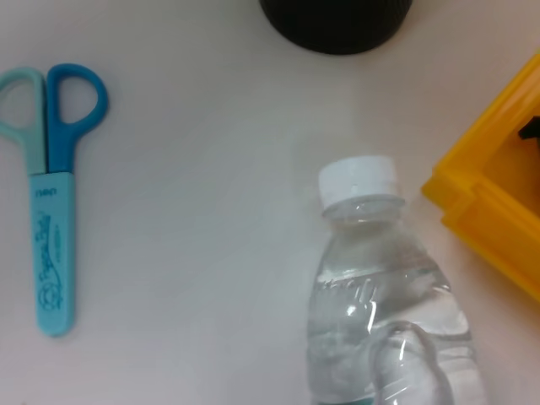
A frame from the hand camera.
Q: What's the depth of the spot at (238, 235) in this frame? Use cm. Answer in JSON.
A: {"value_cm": 22.4}
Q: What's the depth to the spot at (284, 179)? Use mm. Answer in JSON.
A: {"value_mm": 234}
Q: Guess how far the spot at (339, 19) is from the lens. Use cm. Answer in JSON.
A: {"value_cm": 23.9}
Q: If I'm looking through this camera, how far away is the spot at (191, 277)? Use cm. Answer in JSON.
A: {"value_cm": 21.8}
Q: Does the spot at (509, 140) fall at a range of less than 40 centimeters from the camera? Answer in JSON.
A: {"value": true}
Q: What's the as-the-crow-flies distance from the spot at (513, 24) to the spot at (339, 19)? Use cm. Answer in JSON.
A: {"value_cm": 9.9}
